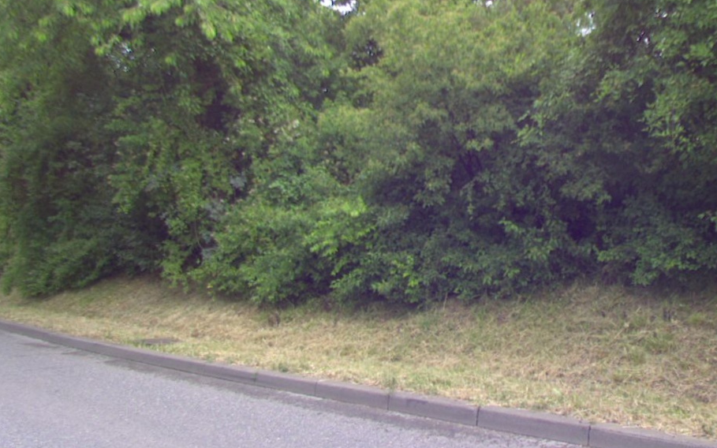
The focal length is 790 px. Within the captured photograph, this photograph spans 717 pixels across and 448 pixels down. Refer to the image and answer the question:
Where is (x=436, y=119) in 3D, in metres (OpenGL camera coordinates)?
(0.88, 1.13, -8.71)

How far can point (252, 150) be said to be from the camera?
43.0ft

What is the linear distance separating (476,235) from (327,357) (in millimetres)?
2281

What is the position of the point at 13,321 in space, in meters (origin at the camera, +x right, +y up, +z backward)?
(-6.33, -1.75, -15.32)

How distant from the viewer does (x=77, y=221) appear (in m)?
19.0

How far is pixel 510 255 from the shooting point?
8902 millimetres

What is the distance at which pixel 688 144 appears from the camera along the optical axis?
692cm

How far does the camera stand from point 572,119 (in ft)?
28.8

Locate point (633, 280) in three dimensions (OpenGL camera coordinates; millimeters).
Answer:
(2956, -590, -8186)

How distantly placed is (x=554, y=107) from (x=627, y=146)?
825 mm

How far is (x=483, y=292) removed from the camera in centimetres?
927

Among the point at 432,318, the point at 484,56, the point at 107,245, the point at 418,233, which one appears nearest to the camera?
the point at 484,56

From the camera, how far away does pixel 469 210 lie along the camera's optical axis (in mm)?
9993

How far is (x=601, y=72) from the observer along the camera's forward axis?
26.7ft

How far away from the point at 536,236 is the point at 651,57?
2.39m

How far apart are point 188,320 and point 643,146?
766 centimetres

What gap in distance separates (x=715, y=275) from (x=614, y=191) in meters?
1.43

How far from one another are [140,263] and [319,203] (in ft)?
20.4

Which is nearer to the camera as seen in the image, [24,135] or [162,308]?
[162,308]

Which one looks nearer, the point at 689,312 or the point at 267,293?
the point at 689,312

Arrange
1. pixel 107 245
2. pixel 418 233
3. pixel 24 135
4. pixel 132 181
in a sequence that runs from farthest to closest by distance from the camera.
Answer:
pixel 24 135 → pixel 107 245 → pixel 132 181 → pixel 418 233

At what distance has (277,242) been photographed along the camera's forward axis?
1295cm

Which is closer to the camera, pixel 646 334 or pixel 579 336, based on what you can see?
pixel 646 334
